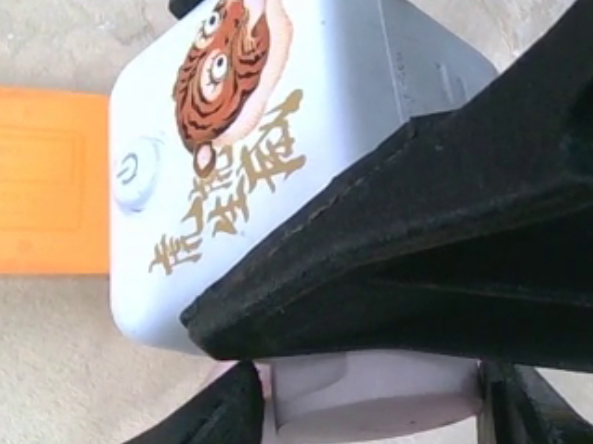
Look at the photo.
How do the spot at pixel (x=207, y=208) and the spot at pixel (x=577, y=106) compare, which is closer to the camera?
Out of the spot at pixel (x=207, y=208) and the spot at pixel (x=577, y=106), closest to the camera is the spot at pixel (x=577, y=106).
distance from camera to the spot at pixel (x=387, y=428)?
The scene depth at the spot at pixel (x=387, y=428) is 0.139m.
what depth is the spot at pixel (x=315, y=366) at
The distance between the lens and the spot at pixel (x=315, y=366) is 0.127m.
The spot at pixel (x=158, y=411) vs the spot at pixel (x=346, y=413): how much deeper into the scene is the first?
Compared with the spot at pixel (x=346, y=413), the spot at pixel (x=158, y=411) is farther from the lens by 0.124m.
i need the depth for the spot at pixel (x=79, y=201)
The spot at pixel (x=79, y=201) has a depth from the camera of 0.227m.
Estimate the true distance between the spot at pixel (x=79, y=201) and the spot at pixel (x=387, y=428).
Straight-line distance, the spot at pixel (x=79, y=201) to the spot at pixel (x=387, y=428): 0.122m.
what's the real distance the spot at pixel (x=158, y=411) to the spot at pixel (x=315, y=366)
The distance of the spot at pixel (x=158, y=411) from the spot at pixel (x=315, y=366) is about 0.139m.
